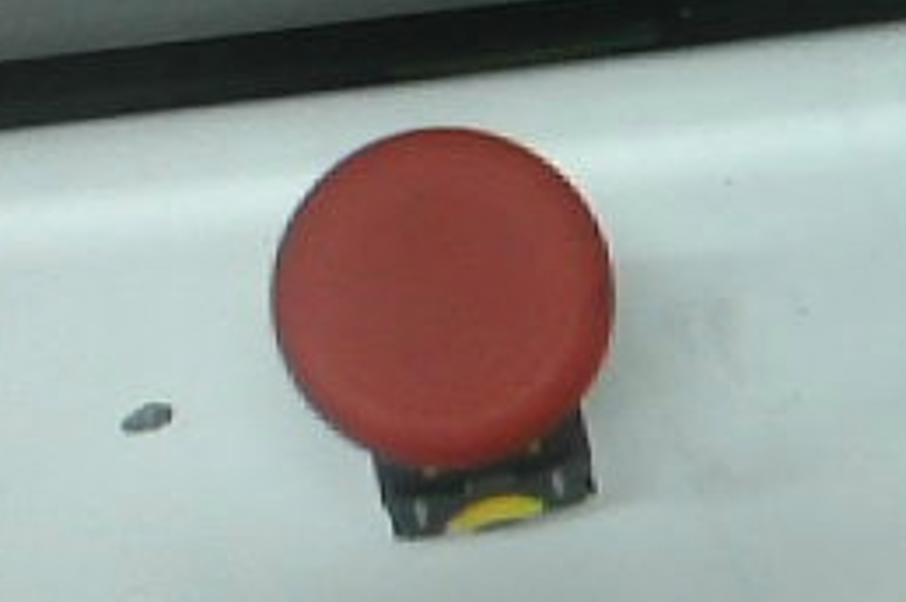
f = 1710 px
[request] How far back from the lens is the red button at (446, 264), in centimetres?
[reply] 19.3 centimetres
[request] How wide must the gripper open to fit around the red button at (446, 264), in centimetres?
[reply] 3.8 centimetres
